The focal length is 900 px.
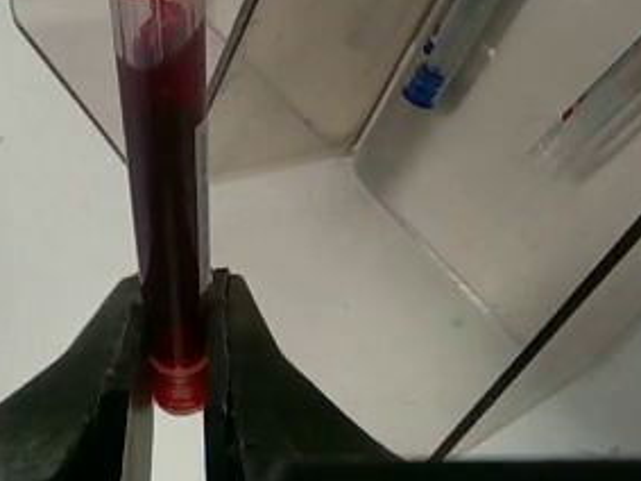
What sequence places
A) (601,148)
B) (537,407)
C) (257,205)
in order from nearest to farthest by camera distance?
(601,148)
(537,407)
(257,205)

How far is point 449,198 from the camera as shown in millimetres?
214

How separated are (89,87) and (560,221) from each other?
0.370ft

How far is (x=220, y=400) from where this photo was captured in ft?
0.307

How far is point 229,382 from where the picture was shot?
9.7 cm

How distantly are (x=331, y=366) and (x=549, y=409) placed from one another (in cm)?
6.5

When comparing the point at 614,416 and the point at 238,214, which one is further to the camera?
the point at 238,214

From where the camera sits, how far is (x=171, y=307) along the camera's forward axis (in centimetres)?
12.1

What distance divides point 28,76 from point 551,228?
0.742 feet

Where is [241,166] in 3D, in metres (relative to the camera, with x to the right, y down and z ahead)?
(-0.019, -0.017, 0.207)

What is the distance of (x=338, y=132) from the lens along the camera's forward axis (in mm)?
223

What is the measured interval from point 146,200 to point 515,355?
0.125 metres

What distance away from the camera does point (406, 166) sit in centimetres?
22.1

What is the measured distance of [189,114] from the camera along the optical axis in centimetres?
10.1

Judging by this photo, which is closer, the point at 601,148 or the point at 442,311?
the point at 601,148

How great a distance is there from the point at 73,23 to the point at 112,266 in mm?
117

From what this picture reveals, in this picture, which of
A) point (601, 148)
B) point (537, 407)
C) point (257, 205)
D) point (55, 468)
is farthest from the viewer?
point (257, 205)

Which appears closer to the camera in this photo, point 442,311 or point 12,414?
point 12,414

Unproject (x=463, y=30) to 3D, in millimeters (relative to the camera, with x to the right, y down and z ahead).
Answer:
(30, -45, 195)

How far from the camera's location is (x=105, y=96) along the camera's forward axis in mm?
213

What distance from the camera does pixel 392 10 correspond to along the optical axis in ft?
0.678

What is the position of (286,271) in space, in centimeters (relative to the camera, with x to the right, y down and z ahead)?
(-1.0, 0.8, 25.9)

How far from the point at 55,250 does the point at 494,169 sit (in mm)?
207
